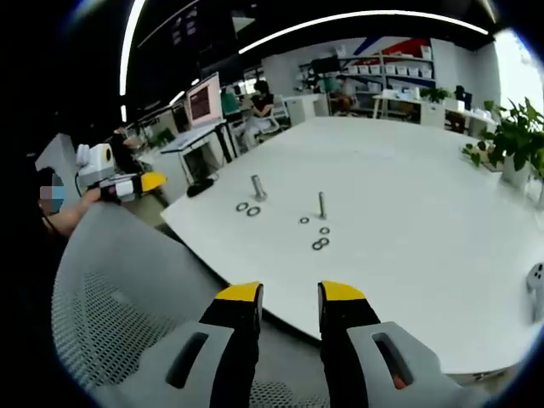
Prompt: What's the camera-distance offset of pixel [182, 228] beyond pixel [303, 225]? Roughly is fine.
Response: ~86 millimeters

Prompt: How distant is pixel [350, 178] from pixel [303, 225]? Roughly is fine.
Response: ~212 millimeters

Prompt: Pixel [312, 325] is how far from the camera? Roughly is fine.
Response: ~203 millimeters

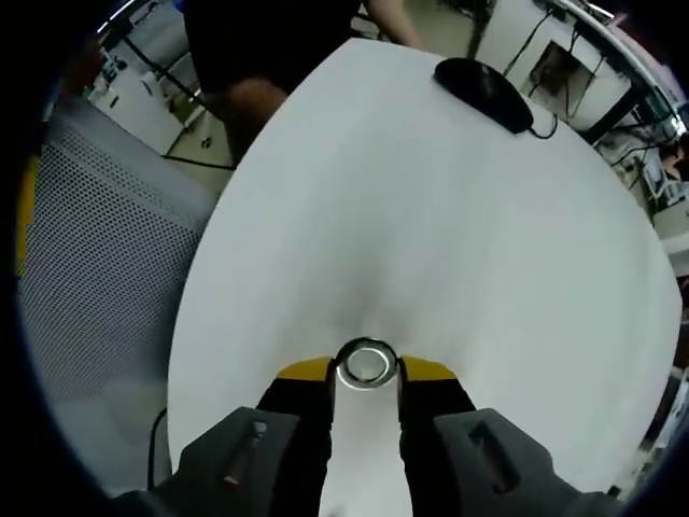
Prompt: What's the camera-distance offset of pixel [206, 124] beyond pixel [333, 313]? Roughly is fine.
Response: ~972 millimeters

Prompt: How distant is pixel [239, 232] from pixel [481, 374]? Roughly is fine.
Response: ~209 millimeters

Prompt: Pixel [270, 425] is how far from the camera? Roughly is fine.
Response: ~49 millimeters

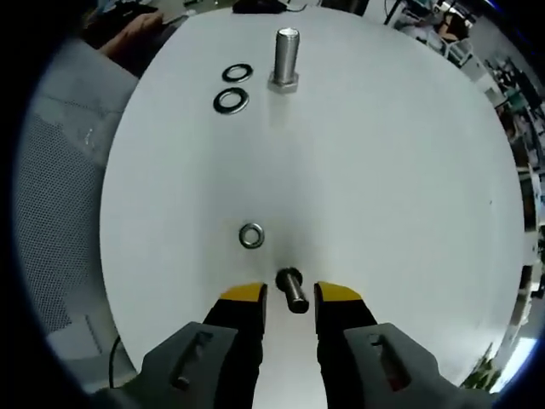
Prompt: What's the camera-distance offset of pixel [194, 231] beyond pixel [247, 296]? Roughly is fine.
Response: ~44 millimeters

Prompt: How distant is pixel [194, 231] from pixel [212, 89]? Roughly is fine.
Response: ~147 millimeters

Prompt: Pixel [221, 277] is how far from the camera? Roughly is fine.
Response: ~127 millimeters

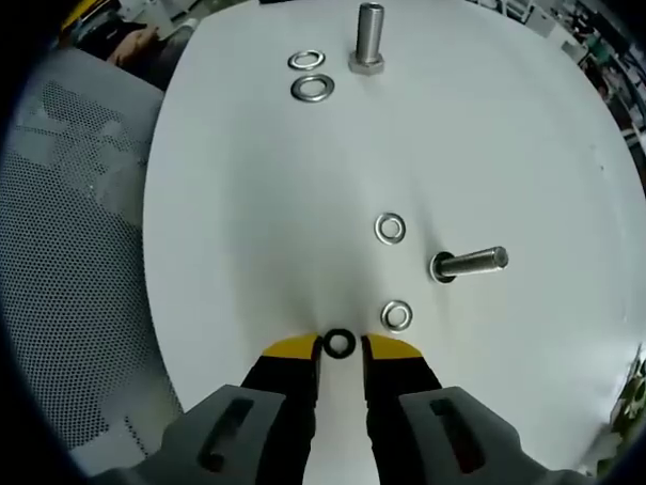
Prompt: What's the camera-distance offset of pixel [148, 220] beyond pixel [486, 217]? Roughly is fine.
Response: ~21 millimeters

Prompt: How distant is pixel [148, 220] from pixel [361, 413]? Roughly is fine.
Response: ~216 millimeters

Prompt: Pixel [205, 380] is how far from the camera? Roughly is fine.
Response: ~125 millimeters

